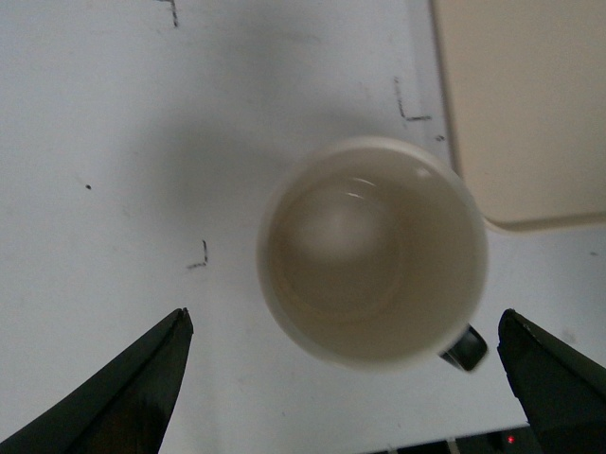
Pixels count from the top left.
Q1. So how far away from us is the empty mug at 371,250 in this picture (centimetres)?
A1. approx. 24 centimetres

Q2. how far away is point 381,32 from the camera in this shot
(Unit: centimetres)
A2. approx. 25 centimetres

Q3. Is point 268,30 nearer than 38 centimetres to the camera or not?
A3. yes

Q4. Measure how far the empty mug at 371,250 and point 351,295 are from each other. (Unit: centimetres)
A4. approx. 3 centimetres

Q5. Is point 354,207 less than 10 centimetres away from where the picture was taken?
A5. no

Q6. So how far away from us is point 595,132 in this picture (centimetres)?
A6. approx. 26 centimetres

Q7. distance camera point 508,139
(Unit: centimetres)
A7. approx. 25 centimetres

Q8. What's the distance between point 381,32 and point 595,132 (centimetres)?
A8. approx. 16 centimetres

